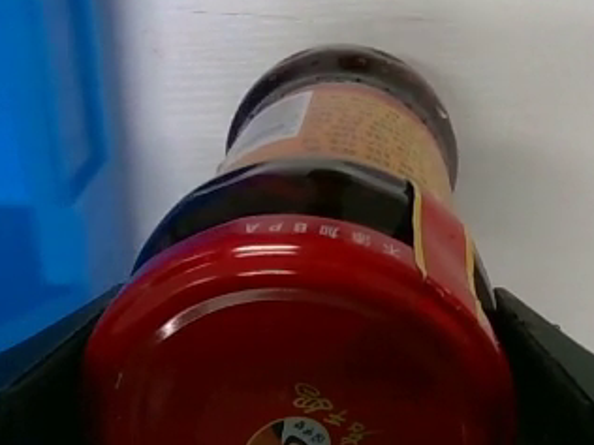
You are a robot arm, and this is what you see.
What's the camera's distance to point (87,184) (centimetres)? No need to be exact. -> It's 24 cm away.
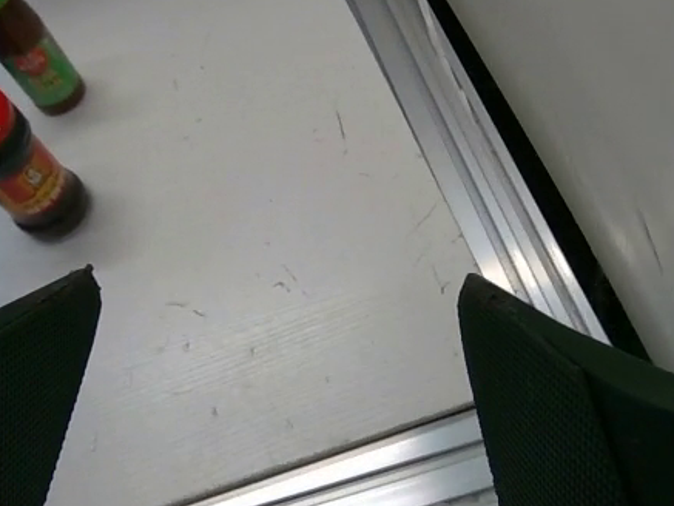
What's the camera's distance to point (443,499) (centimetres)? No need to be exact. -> It's 41 cm away.
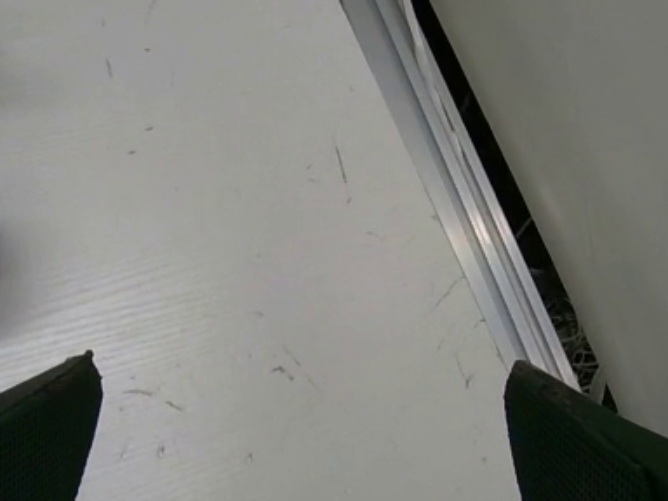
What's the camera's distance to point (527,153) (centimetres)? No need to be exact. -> It's 54 cm away.
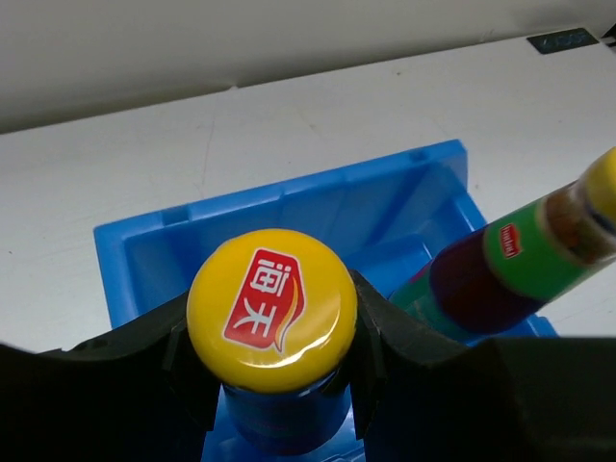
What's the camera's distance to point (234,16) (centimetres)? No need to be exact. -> It's 32 cm away.
